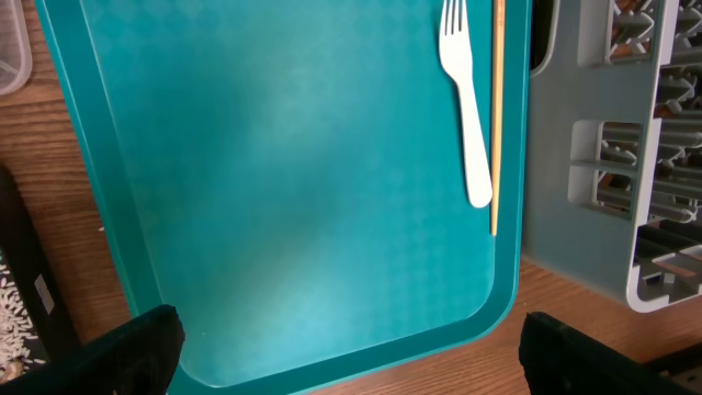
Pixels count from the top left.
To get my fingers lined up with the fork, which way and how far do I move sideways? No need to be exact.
Right: 0.07 m
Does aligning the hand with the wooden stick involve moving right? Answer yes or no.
Yes
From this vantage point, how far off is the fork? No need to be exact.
About 0.25 m
